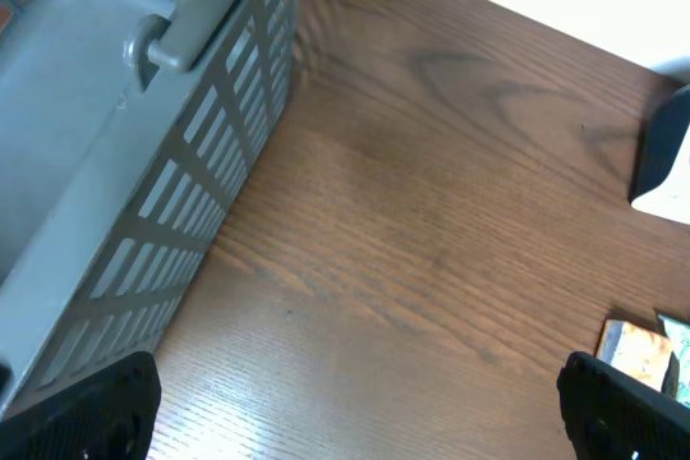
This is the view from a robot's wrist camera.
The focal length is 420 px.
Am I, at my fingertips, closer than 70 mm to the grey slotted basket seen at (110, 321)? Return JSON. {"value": false}
